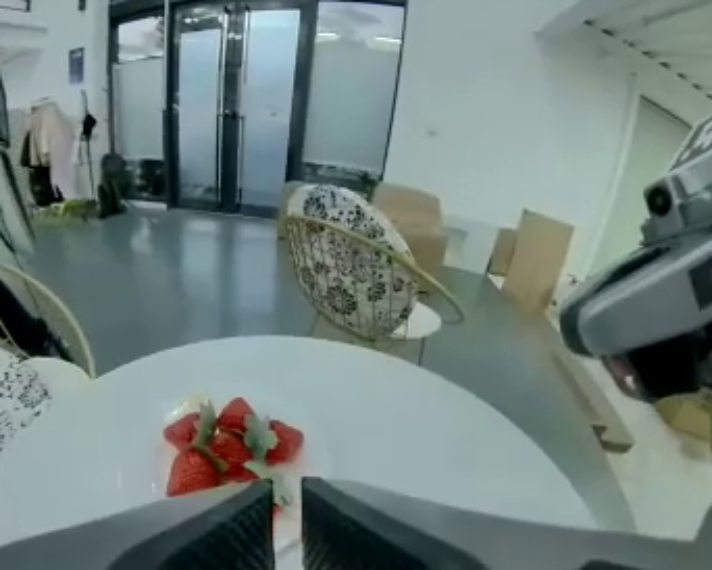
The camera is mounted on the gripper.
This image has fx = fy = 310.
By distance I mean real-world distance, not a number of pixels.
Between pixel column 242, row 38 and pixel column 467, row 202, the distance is 2.82 m.
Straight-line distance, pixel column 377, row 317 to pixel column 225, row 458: 0.56 m.
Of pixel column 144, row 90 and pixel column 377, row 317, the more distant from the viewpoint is pixel column 144, row 90.
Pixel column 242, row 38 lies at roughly 2.78 m from the camera.
